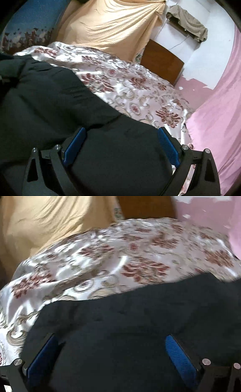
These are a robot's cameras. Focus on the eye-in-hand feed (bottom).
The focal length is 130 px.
> From where this photo was taken, how far away is the tan sheet at column 50, row 203 (millimeters)? Leave out the unit.
753
> Can you estimate how far pixel column 158, row 210 is from the tan sheet at column 50, row 203 (millimeters)? Leave out the unit.
1171
> Would you say the brown wooden headboard at column 143, row 201 sits under 2600 mm away from the camera? (Y/N)
Y.
> Tell me the distance from the camera to pixel column 24, row 240. I need it in millimeters. Leave out the unit.
701
> From where this photo was taken, how far away is the shiny floral cover at column 113, row 260 (millimeters)? Leave out the unit.
454
> So is pixel column 179, row 247 further from the camera than 1000 mm, would you say? (Y/N)
N.
> Is pixel column 162, row 222 farther from the camera than pixel column 24, row 247? (Y/N)
Y.
